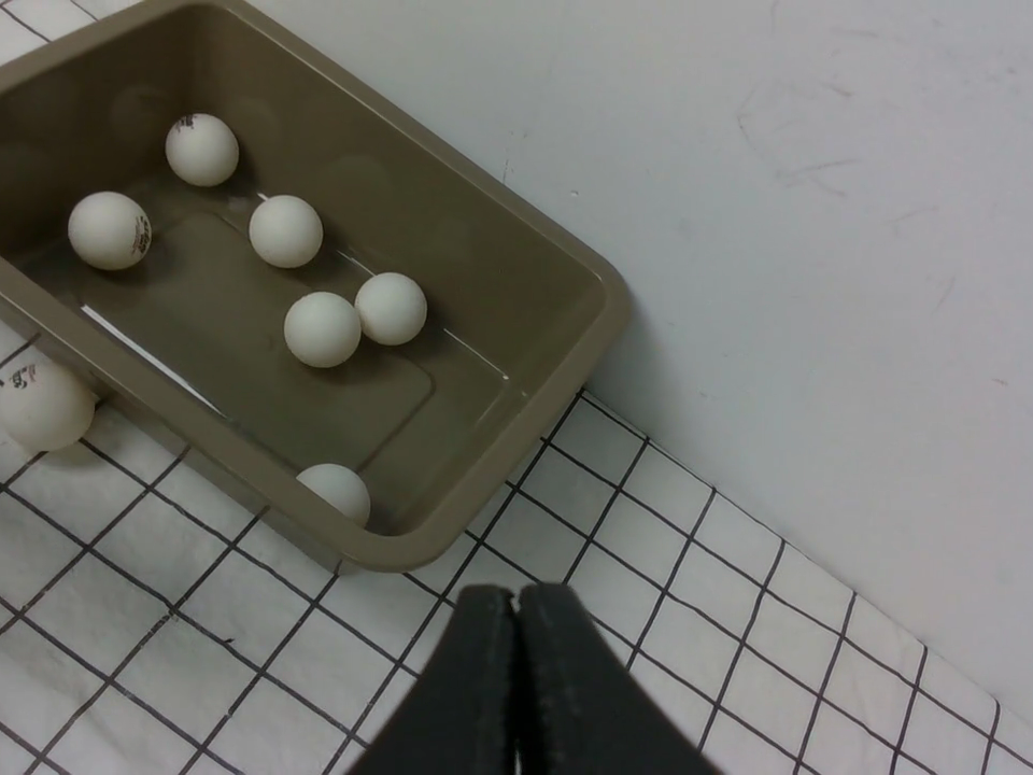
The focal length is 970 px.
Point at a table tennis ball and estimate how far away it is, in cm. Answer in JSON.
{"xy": [107, 224], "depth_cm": 50.3}
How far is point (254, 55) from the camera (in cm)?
53.3
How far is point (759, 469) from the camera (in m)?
0.55
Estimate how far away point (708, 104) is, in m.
0.43
